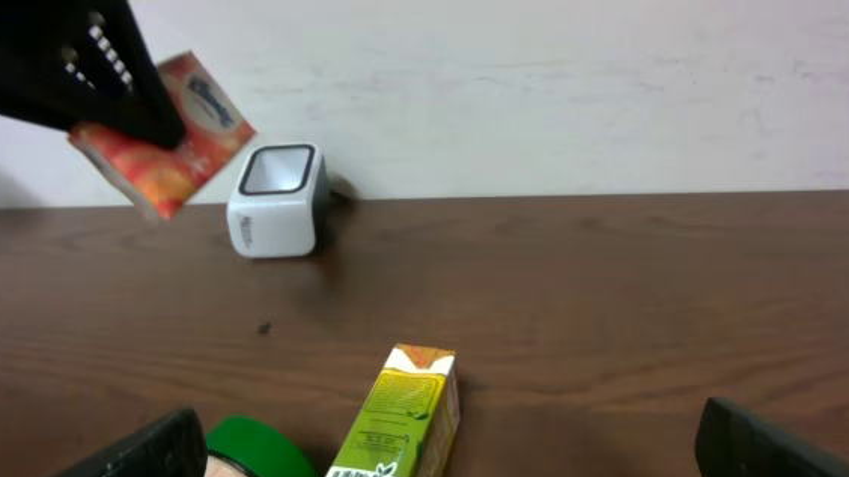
How much lateral travel brings the tool tip in line with the orange tissue pack?
=> 5.4 in to the left.
Which way in the onboard image, up or down, gets the tool pointing at the orange tissue pack?
=> Up.
Estimate the camera's range to the orange tissue pack.
=> 9.0 in.
